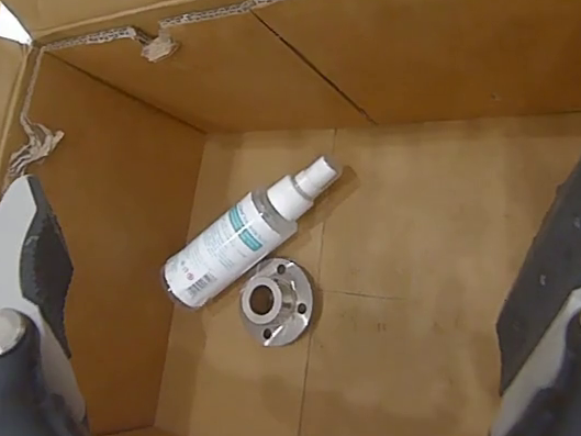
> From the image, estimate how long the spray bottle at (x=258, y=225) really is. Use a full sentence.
The span of the spray bottle at (x=258, y=225) along its longest direction is 136 millimetres.
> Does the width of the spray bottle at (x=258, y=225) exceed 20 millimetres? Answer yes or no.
yes
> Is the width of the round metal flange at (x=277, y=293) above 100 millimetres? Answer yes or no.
no
